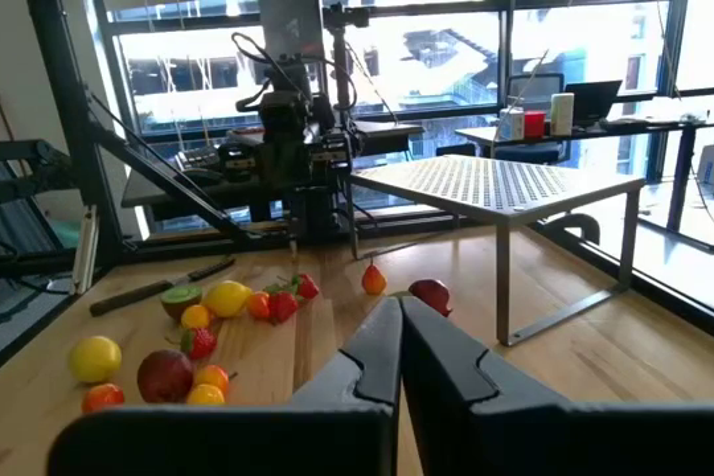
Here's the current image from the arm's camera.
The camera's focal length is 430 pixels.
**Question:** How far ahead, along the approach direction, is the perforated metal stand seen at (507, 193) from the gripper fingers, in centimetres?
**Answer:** 33.8

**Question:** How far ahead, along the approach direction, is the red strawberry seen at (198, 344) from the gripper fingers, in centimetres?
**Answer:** 27.2

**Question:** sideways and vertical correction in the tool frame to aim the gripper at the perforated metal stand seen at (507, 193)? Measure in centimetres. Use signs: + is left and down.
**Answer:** -13.7, 5.8

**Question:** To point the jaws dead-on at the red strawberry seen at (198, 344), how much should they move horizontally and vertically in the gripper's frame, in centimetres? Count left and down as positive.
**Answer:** 17.9, 19.8

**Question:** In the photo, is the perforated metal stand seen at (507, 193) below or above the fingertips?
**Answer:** above

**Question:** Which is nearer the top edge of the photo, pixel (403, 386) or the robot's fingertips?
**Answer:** the robot's fingertips

